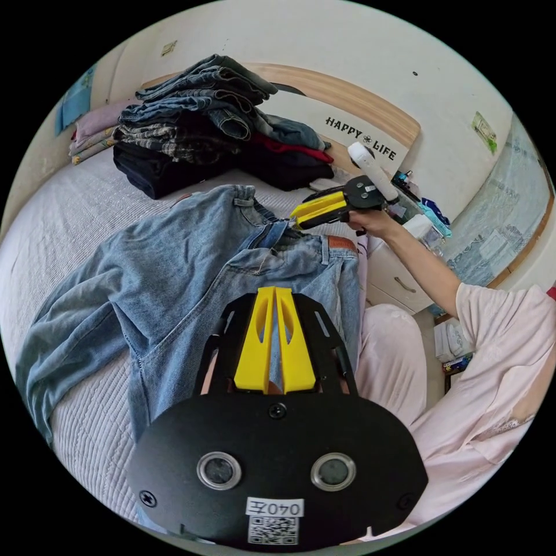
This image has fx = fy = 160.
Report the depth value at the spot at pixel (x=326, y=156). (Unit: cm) About 69.8cm.
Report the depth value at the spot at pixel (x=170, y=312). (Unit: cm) About 21.0cm.
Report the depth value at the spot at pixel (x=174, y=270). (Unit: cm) About 24.0cm.
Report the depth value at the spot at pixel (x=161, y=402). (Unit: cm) About 15.2cm.
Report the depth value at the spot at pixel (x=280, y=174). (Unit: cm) About 55.2cm.
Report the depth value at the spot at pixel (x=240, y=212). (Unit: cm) About 37.8cm.
